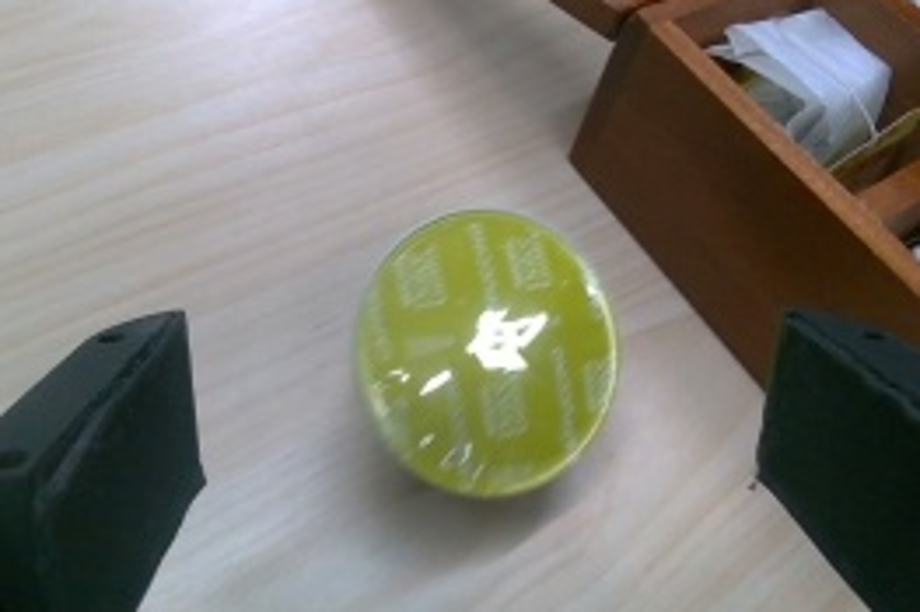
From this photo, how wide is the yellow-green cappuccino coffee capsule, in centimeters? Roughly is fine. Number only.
5
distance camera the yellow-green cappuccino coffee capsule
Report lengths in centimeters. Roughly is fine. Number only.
14
